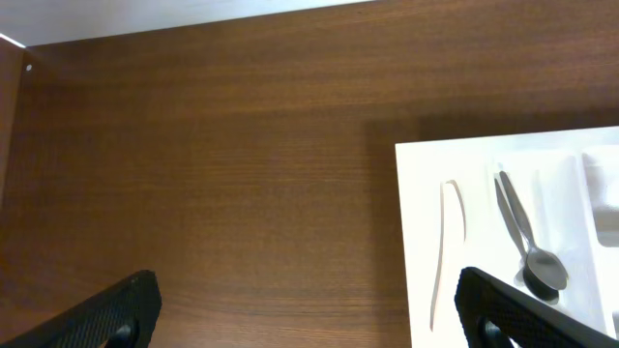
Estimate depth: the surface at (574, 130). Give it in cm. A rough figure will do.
31 cm
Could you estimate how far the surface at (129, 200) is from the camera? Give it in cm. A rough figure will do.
45 cm
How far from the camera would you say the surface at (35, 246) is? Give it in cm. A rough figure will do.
47 cm
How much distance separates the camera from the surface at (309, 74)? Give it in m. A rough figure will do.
0.43 m
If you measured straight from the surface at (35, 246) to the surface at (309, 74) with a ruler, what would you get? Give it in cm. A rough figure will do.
49 cm
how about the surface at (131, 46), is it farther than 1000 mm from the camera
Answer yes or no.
No
